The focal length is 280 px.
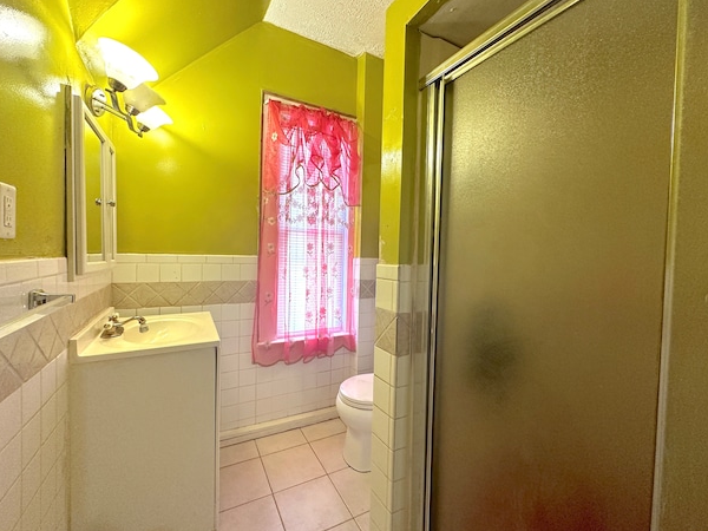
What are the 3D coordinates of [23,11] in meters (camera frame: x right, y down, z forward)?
(-0.82, -0.63, 0.67)

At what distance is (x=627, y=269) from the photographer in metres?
0.57

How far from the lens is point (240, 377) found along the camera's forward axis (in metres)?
1.84

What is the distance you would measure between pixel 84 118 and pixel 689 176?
5.59ft

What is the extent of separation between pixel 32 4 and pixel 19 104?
301 mm

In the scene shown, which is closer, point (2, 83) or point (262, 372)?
point (2, 83)

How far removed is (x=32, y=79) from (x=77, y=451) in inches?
46.9

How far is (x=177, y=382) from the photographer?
3.63 feet

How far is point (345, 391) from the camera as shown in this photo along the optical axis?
5.39 feet

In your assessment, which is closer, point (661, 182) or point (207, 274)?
point (661, 182)

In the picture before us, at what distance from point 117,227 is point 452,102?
5.90 ft

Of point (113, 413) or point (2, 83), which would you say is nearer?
point (2, 83)

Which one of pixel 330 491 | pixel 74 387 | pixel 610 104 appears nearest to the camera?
pixel 610 104

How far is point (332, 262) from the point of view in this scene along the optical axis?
2.04m

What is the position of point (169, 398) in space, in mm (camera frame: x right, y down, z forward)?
(-721, 515, 1093)

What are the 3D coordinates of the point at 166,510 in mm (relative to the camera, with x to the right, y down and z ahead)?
(-740, 964, 1118)

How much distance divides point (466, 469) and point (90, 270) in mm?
1534

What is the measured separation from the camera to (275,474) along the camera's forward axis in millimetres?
1566

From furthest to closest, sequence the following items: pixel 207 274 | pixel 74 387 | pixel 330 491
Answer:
pixel 207 274 → pixel 330 491 → pixel 74 387

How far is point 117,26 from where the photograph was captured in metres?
1.13

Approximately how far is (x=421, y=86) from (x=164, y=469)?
178 cm

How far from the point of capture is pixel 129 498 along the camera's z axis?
1.07m

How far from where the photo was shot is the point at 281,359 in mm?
1941
